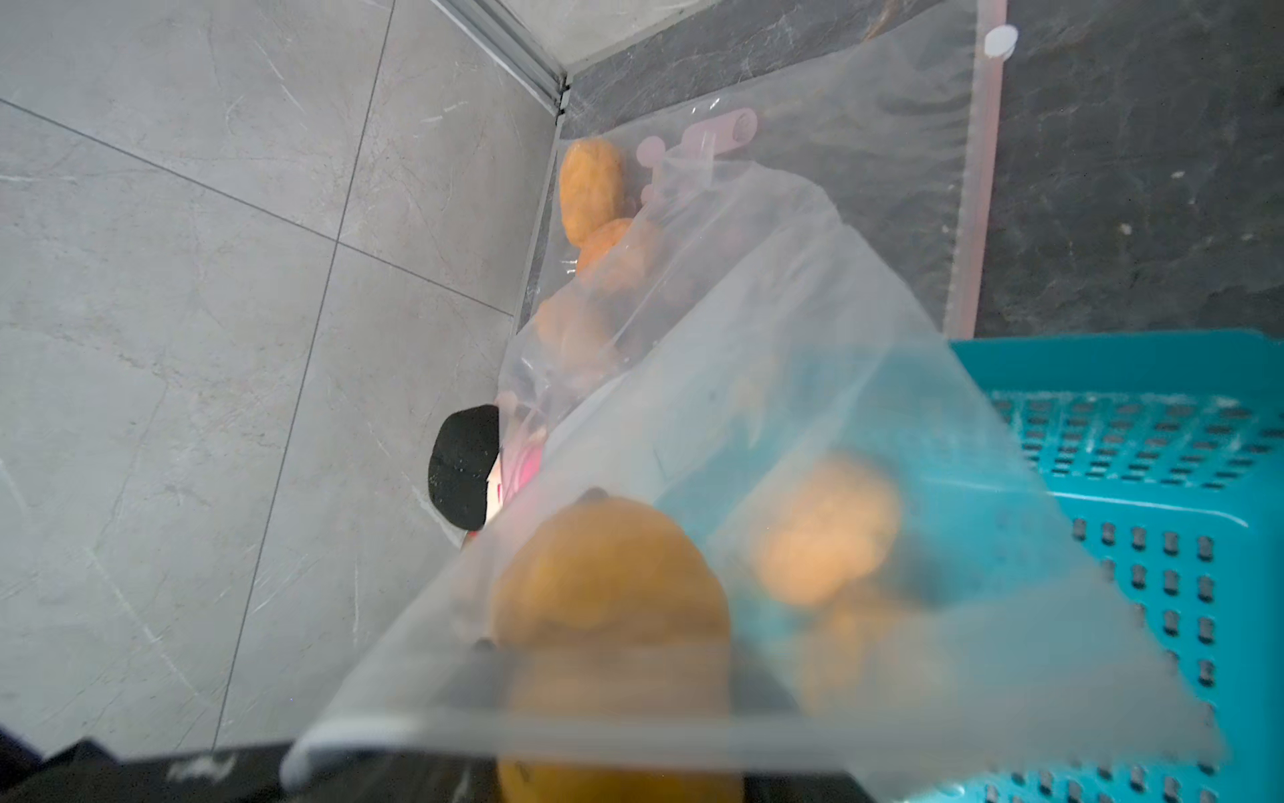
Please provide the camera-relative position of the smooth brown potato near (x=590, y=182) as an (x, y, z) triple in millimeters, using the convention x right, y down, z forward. (-25, -181, 397)
